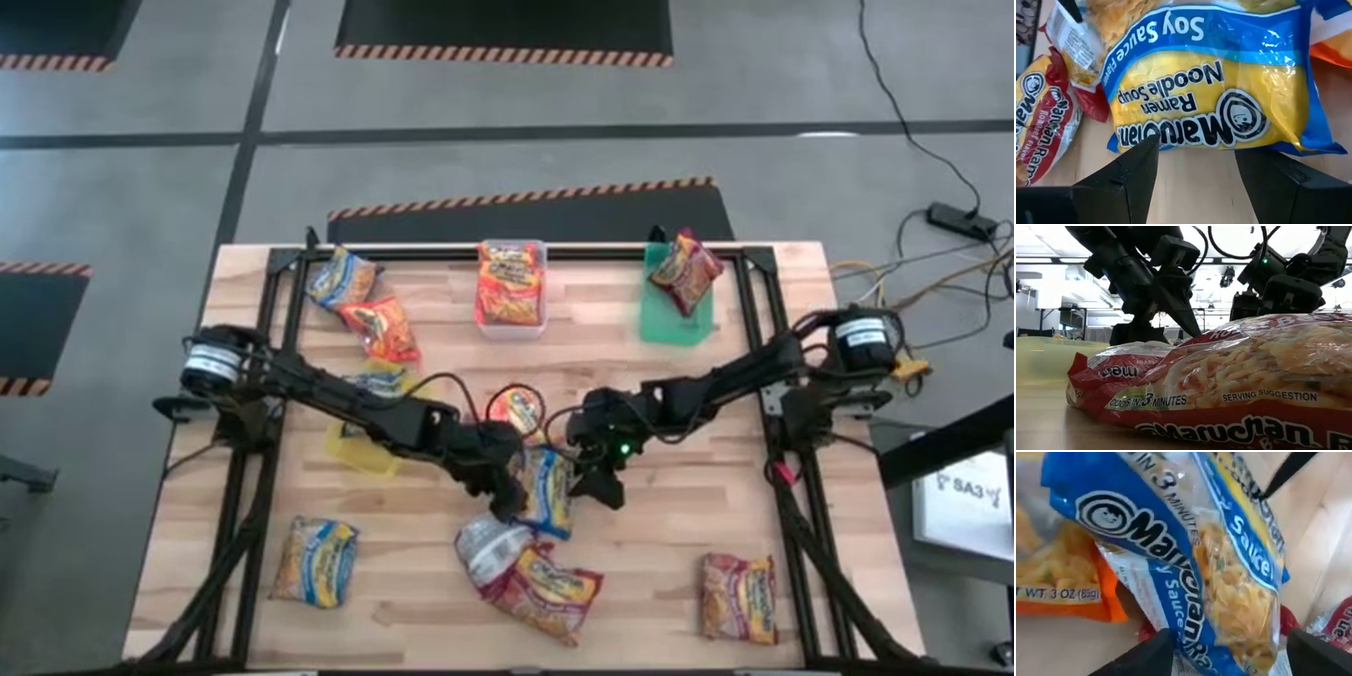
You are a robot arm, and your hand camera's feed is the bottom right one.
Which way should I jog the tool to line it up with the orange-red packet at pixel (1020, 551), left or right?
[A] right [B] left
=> B
